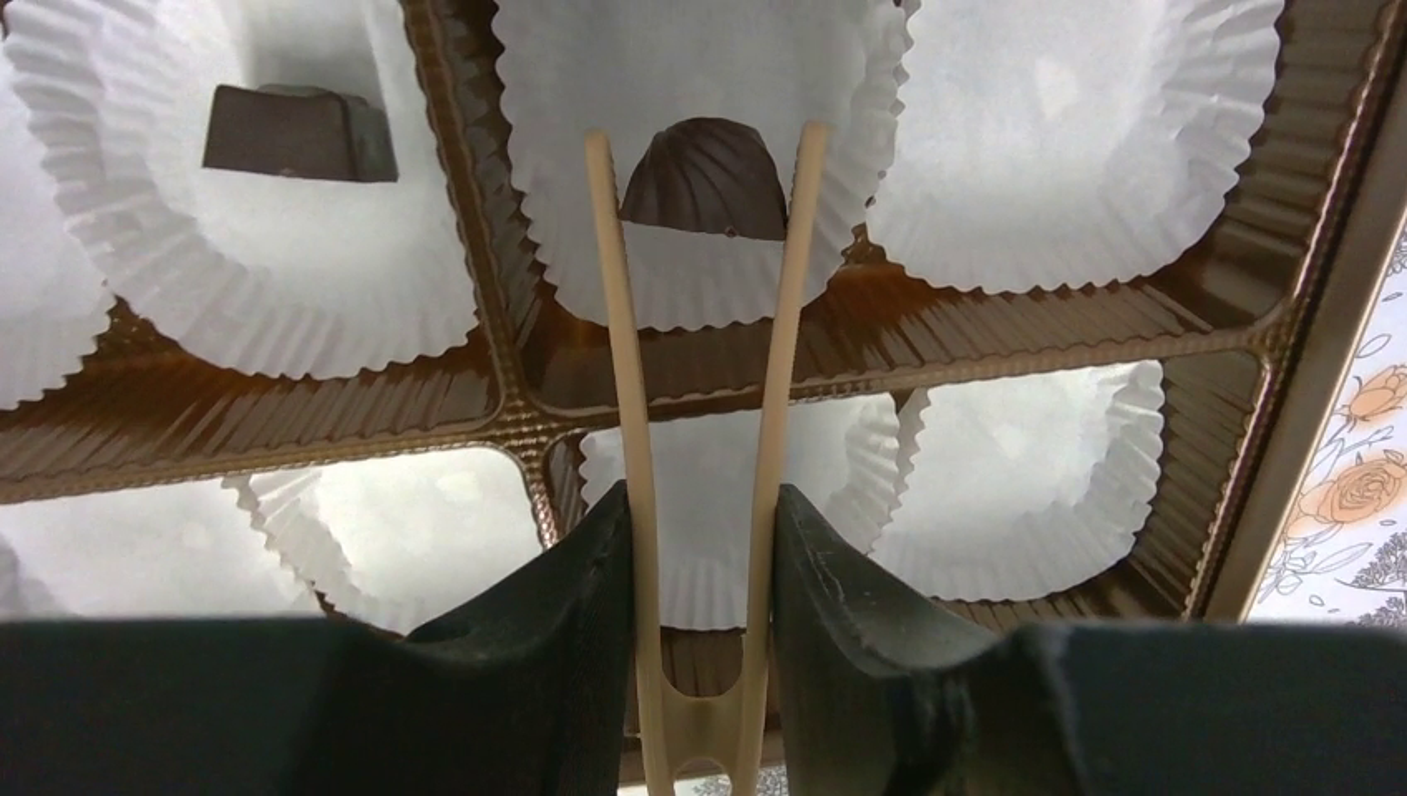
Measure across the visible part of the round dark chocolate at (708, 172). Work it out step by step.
Real span ≈ 2.0 cm
Edges: (701, 233), (715, 118)
Span in the image = √((715 - 701)² + (233 - 118)²) = 116 px
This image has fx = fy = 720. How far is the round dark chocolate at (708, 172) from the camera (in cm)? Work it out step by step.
Depth = focal length × real span / span in the image = 720 × 2.0 / 116 = 12.4 cm
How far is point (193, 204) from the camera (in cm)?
14.7
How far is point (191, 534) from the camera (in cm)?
19.6
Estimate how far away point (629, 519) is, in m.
0.12
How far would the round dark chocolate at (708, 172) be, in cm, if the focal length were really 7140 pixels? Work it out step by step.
Depth = focal length × real span / span in the image = 7140 × 2.0 / 116 = 123.1 cm
